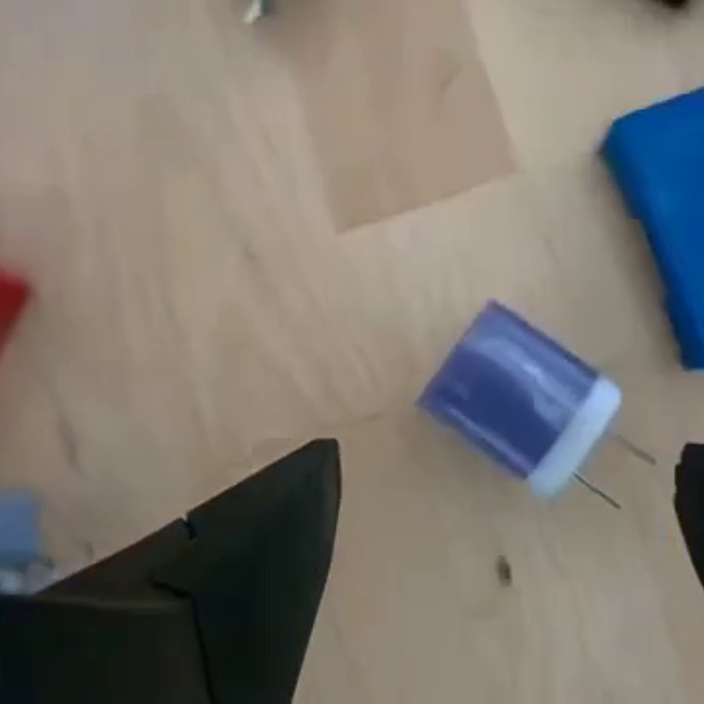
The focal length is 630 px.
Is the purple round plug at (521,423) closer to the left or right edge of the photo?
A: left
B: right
B
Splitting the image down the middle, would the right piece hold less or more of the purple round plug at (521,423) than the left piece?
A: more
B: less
A
